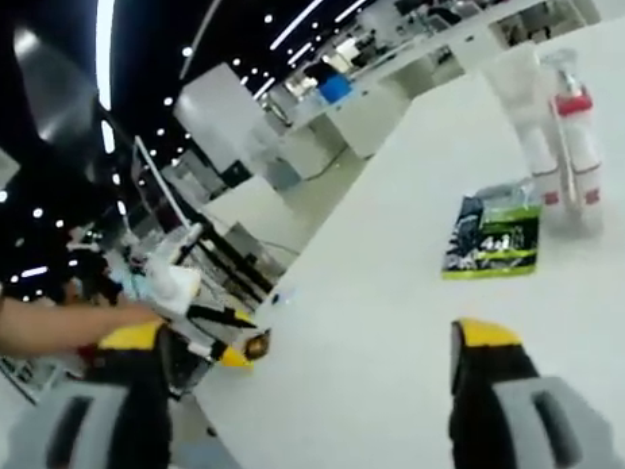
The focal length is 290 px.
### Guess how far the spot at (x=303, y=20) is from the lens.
About 394.0 cm

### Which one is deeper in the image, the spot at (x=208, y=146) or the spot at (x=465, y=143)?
The spot at (x=208, y=146)

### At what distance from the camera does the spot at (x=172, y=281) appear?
About 34.4 cm

